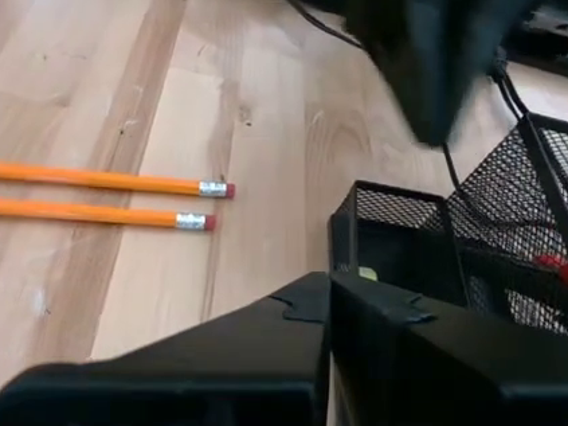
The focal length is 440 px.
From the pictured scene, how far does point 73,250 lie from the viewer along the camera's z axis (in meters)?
0.20

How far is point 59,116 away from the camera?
23.9 centimetres

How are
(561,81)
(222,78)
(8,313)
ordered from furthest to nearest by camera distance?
(561,81), (222,78), (8,313)

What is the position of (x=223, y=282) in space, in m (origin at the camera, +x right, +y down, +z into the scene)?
(-0.029, 0.034, 0.211)

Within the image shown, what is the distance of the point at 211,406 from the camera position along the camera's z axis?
0.132ft

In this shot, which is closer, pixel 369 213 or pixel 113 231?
pixel 113 231

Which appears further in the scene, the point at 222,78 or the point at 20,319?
the point at 222,78

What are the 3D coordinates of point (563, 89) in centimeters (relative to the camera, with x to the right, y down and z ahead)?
(27.1, -12.0, 41.6)

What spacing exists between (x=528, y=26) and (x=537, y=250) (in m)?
0.14

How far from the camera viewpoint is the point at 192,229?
22.3 cm

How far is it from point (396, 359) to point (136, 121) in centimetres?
22.6

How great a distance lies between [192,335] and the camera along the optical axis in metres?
0.06

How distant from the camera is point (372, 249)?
0.24 meters

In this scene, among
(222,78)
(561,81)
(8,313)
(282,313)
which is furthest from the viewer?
(561,81)

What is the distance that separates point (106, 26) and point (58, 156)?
4.57 inches

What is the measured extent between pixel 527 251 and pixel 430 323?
4.98 inches

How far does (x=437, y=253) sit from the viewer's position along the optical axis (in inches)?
8.85

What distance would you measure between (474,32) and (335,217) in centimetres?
11.1

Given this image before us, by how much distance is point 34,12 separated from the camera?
0.913 feet

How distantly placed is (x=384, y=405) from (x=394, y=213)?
18.4 centimetres

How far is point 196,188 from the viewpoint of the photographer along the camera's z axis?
231 mm

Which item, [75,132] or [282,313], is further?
[75,132]

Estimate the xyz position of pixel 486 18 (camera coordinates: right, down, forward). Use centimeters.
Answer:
(8.6, -8.3, 18.4)
